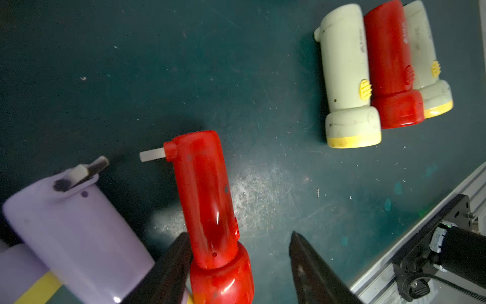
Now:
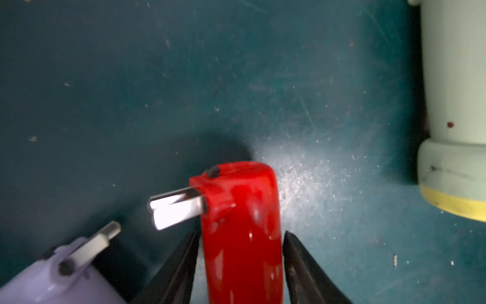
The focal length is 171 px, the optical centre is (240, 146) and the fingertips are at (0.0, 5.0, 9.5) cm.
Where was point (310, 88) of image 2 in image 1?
[266, 76]
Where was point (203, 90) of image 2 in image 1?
[204, 66]
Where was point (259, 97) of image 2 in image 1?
[237, 76]
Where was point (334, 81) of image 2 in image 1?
[279, 74]
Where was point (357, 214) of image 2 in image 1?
[294, 159]
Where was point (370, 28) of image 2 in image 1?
[297, 49]
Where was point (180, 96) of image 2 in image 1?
[189, 67]
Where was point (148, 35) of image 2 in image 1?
[172, 28]
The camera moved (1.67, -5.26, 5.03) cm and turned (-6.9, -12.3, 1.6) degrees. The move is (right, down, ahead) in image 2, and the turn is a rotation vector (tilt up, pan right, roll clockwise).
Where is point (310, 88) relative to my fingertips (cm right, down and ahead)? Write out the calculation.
In image 1: (266, 76)
Lens distortion: small, but non-square pixels can throw off triangulation
Estimated depth: about 9.5 cm
Right of the camera = (x - centre x) * depth / focal length = (310 - 240) * 9.5 / 171 = 3.9 cm
Down from the camera = (y - centre y) * depth / focal length = (88 - 146) * 9.5 / 171 = -3.2 cm
Offset = (right, down, depth) - fingertips = (3.9, -3.2, 9.5) - (0.0, 5.0, 9.5) = (3.9, -8.2, 0.0) cm
Between the fingers? no
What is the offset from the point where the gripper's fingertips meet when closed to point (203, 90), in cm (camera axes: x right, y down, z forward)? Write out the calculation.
In image 1: (204, 66)
Lens distortion: small, but non-square pixels can throw off triangulation
Estimated depth: about 8.8 cm
Right of the camera: about -1.9 cm
Down from the camera: about -2.7 cm
Offset = (right, down, depth) - fingertips = (-1.9, -2.7, 8.8) - (0.0, 5.0, 9.5) = (-1.9, -7.7, -0.7) cm
Between the fingers? no
